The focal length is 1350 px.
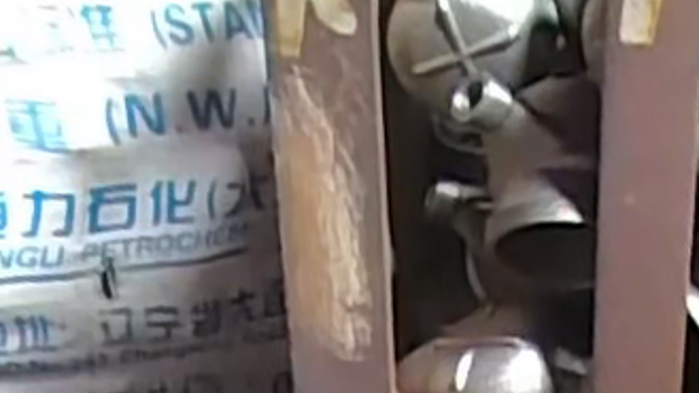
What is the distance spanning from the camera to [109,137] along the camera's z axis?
0.879m

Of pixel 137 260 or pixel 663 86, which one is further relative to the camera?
pixel 137 260

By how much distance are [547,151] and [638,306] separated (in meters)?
0.081

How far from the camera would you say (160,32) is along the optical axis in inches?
34.52

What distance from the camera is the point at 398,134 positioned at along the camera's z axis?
68.7 centimetres

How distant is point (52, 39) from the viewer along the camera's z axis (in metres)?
0.837

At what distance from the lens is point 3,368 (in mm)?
931

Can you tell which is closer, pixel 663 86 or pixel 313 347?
pixel 663 86

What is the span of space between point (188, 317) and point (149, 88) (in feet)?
0.587

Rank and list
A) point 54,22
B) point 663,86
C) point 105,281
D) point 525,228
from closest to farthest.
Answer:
point 663,86 → point 525,228 → point 54,22 → point 105,281

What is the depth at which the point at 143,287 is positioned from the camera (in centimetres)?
93.4

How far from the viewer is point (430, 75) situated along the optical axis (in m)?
0.664

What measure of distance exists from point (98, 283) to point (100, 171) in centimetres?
8.0

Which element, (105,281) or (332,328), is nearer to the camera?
(332,328)

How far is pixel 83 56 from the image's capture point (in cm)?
84.9

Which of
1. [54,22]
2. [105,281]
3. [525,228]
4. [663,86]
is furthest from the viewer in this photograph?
[105,281]

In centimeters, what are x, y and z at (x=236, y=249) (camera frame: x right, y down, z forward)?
(-8.0, 3.8, 97.2)

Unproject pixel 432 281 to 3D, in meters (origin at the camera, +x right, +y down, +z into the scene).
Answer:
(0.047, 0.048, 0.764)

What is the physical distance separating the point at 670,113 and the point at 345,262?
6.38 inches

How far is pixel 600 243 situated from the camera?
1.916 feet

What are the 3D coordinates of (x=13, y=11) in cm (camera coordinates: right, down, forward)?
(-19.8, -10.9, 82.2)

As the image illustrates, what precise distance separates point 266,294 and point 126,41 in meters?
0.234
